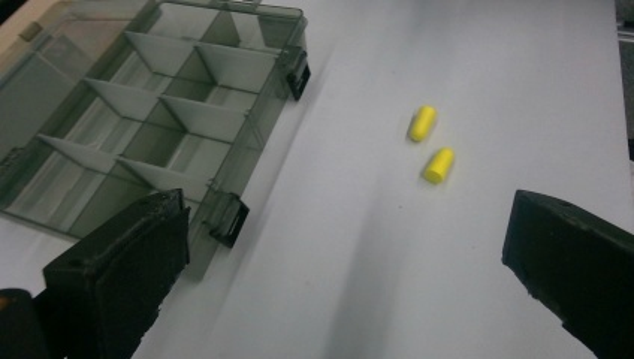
Please tell me the depth of the spot at (485, 281) as seen from the camera. 0.182 m or so.
The spot at (606, 47) or the spot at (21, 249): which one is nearer the camera? The spot at (21, 249).
Camera-to-spot at (552, 293) range? About 0.075 m from the camera.
